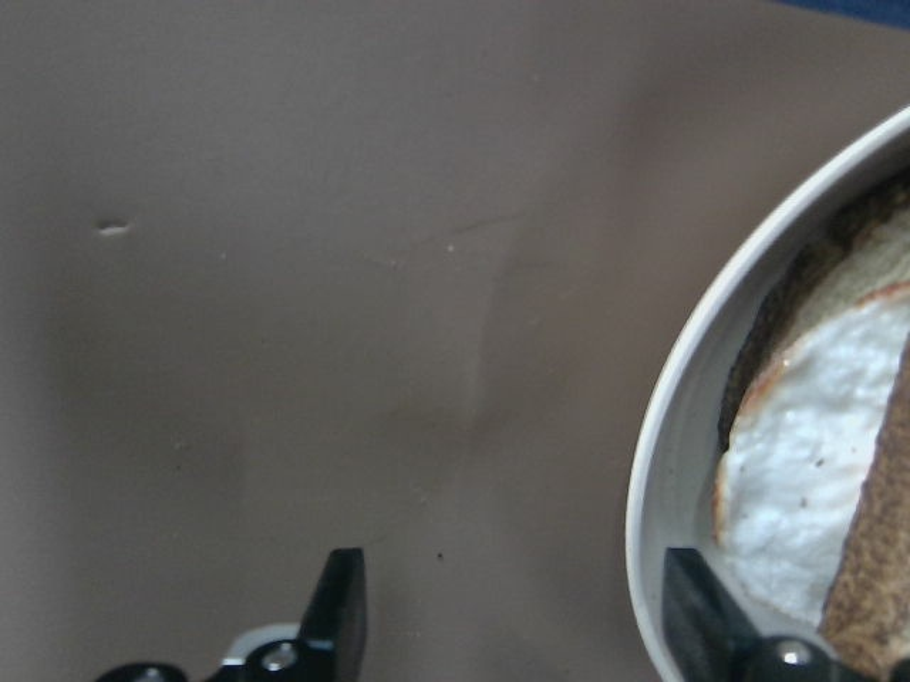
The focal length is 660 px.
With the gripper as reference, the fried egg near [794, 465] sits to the right.
